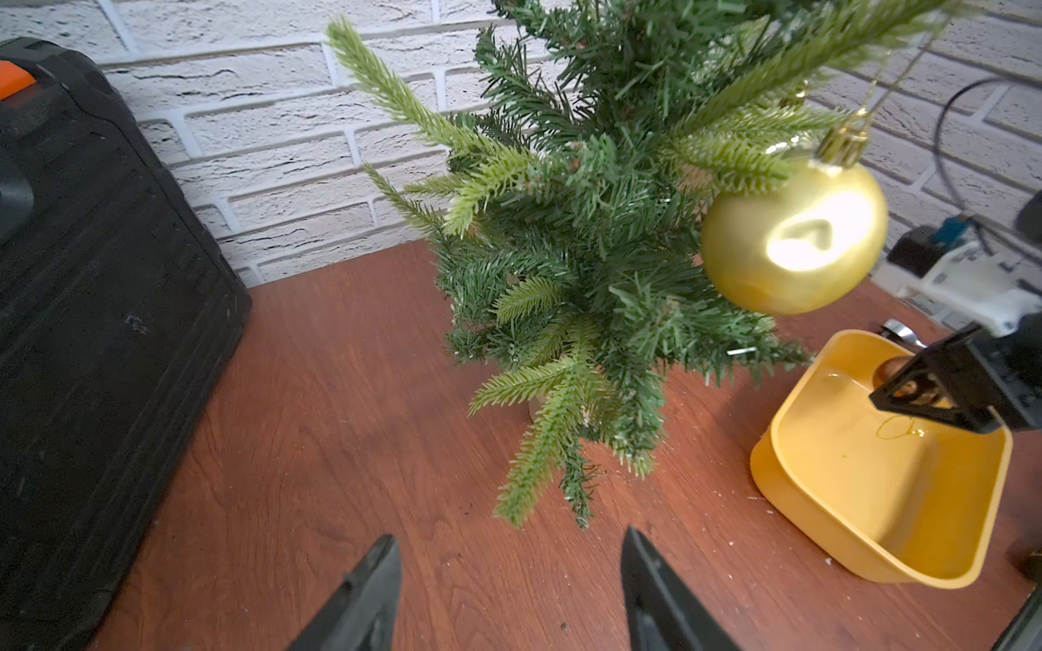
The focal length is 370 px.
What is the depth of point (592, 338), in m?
0.245
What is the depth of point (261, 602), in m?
0.301
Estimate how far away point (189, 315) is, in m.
0.362
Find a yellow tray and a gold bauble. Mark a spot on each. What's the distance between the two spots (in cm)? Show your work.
Yellow tray: pixel (888, 486), depth ≈ 37.8 cm
Gold bauble: pixel (794, 242), depth ≈ 12.0 cm
Difference in the image plane ≈ 34.7 cm
Depth difference = 37.8 − 12.0 = 25.8 cm
Total distance = √(difference in the image plane² + depth difference²) = √(34.7² + 25.8²) = 43.2 cm
